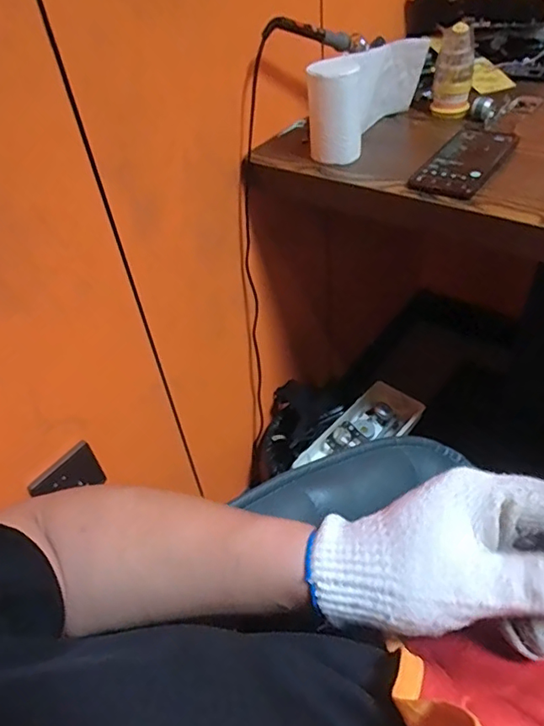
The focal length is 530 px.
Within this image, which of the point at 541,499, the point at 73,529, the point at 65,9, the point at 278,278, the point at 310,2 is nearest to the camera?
the point at 541,499

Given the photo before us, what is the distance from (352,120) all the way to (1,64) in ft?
1.201

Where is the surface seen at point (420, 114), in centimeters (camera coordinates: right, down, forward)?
(20.6, -34.4, 73.5)

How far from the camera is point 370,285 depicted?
3.551ft

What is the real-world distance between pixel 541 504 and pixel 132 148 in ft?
1.598

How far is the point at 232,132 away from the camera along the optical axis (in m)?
0.639

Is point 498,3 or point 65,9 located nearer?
point 65,9

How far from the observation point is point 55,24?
411mm

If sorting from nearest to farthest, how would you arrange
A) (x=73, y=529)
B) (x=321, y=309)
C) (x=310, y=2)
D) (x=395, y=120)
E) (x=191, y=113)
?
(x=73, y=529), (x=191, y=113), (x=310, y=2), (x=395, y=120), (x=321, y=309)

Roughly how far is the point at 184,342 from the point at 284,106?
34.1 centimetres

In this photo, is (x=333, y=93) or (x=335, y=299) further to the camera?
(x=335, y=299)

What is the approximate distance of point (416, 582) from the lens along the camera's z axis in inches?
10.44

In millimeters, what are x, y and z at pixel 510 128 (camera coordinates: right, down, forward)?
(301, -295, 666)

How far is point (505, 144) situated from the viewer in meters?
0.619

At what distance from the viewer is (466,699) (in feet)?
0.773

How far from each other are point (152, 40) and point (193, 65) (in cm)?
6.4

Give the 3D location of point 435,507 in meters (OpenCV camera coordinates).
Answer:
(0.086, 0.076, 0.279)

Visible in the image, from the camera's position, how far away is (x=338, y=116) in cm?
60.6

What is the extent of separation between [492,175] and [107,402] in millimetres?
525

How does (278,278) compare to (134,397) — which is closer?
(134,397)

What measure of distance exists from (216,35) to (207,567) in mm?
532

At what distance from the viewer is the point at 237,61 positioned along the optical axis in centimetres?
60.0

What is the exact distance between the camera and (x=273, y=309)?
0.873 meters
